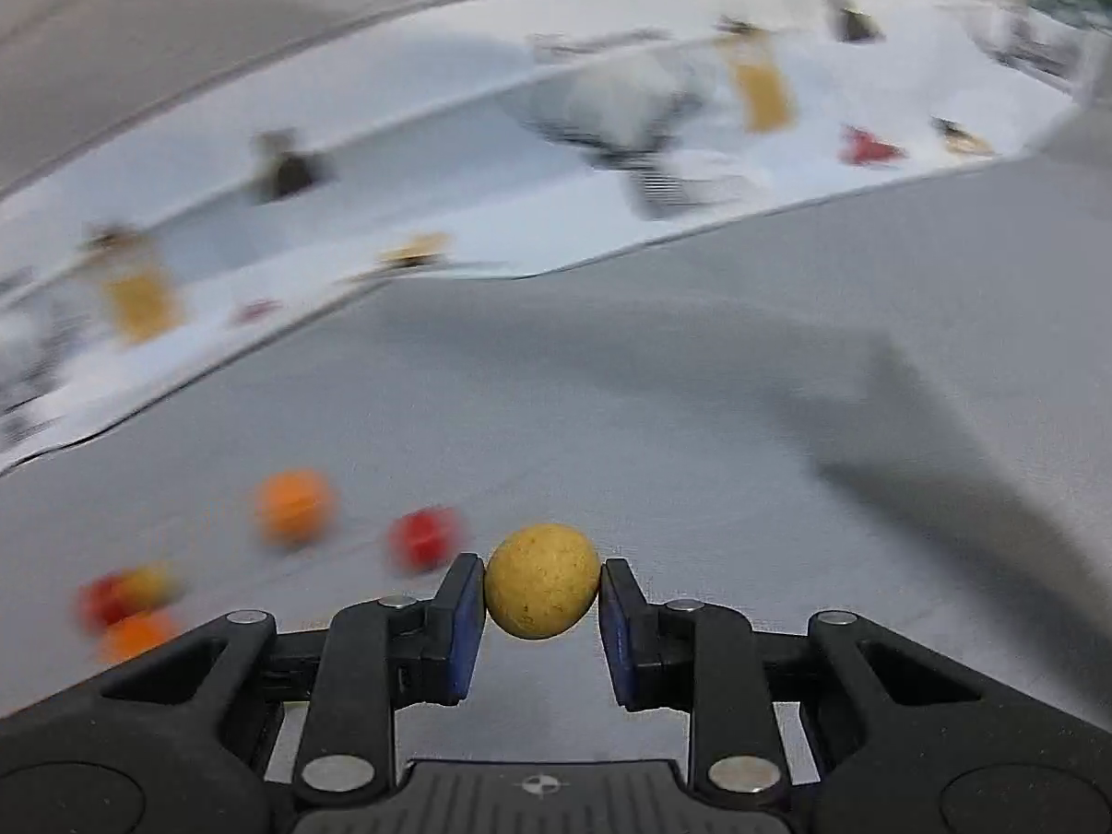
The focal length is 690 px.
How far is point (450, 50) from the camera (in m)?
0.513
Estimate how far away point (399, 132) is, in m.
0.535
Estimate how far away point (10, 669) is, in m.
0.295
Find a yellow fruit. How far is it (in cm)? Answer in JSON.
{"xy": [541, 581], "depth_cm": 13.3}
